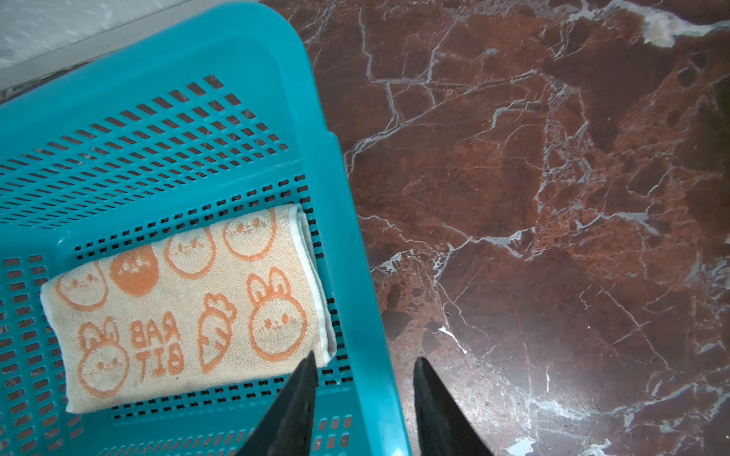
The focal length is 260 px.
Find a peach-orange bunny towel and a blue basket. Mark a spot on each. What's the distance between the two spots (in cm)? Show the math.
Peach-orange bunny towel: at (199, 311), depth ≈ 20.5 cm
Blue basket: at (178, 136), depth ≈ 15.8 cm
Offset in the image plane ≈ 11.6 cm
Depth offset = 20.5 - 15.8 = 4.7 cm
Distance = sqrt(offset in the image plane^2 + depth offset^2) = sqrt(11.6^2 + 4.7^2) = 12.5 cm
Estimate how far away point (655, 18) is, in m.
0.172
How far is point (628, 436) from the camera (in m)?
0.184
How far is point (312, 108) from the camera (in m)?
0.106
